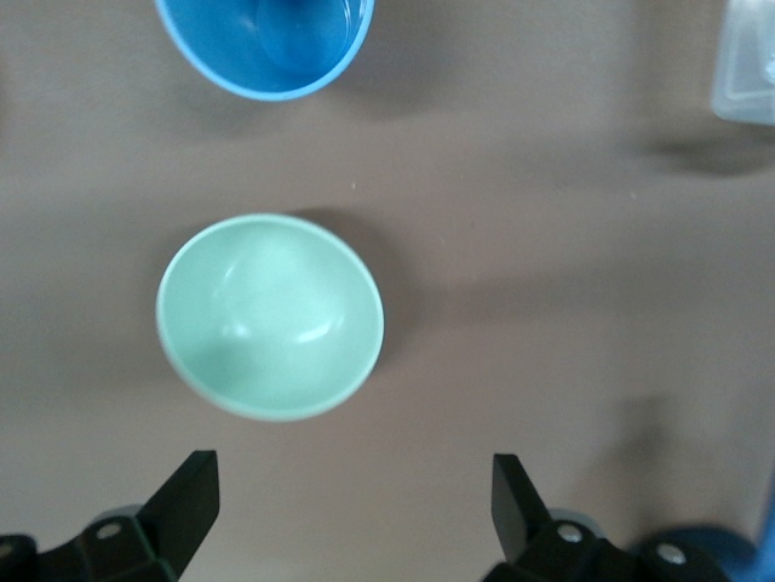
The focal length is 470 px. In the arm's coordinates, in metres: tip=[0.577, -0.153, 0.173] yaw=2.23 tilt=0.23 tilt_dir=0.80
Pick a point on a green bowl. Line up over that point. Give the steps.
Green bowl: at (270, 320)
Where the gripper would land: (363, 308)
Error right in the image ≈ -0.068 m
Error up in the image ≈ -0.021 m
Image right, in the arm's axes = (cos(yaw), sin(yaw)) = (cos(2.23), sin(2.23)) = (-0.612, 0.790)
Image up, in the arm's axes = (-sin(yaw), cos(yaw)) = (-0.790, -0.612)
Move = error right × image right + error up × image up = -0.068 × (-0.612, 0.790) + (-0.021) × (-0.790, -0.612) = (0.058, -0.041) m
New position = tip + move = (0.577, -0.153) + (0.058, -0.041) = (0.635, -0.194) m
Distance to move = √(0.058² + (-0.041)²) = 0.071 m
Lined up to begin with (within 0.02 m)? 0.071 ≥ 0.02, so no
